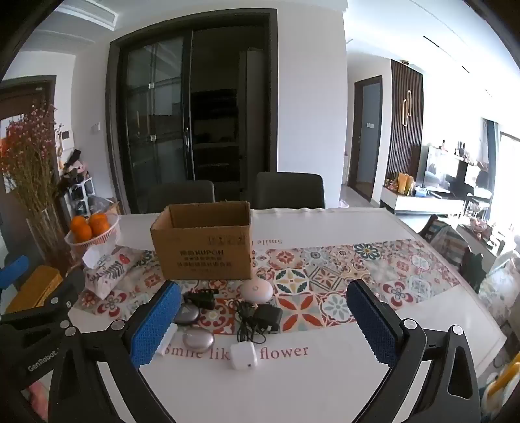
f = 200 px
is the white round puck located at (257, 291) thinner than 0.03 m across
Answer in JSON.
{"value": false}
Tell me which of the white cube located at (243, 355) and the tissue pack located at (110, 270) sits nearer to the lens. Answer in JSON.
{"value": "white cube"}
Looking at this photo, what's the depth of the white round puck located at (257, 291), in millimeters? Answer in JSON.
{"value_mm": 415}
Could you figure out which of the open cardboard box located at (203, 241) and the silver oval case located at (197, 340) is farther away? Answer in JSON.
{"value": "open cardboard box"}
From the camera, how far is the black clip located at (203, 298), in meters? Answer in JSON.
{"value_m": 0.397}
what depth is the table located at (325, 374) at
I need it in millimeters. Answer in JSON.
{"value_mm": 265}
